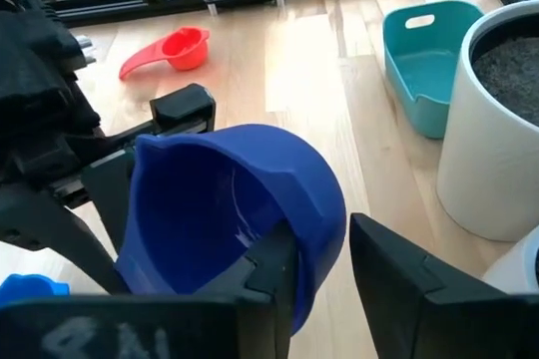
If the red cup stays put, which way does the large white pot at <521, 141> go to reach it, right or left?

Left.

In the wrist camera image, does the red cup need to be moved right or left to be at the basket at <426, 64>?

Right.

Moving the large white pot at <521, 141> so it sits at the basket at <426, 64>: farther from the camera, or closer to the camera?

Farther.

